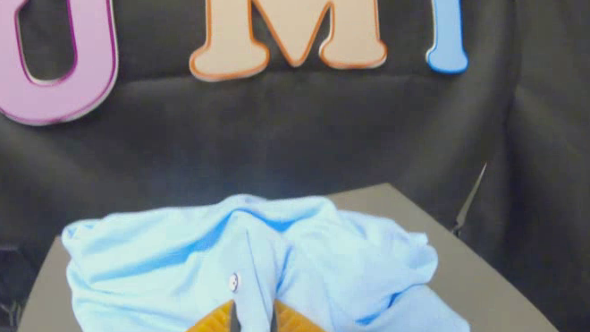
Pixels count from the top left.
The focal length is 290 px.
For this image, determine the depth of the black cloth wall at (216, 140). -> 43.0 centimeters
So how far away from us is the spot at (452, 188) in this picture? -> 74.4 centimeters
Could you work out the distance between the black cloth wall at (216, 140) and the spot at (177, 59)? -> 15.1 centimeters
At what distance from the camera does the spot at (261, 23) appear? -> 37.2 centimeters
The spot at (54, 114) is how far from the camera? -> 30.9 centimeters
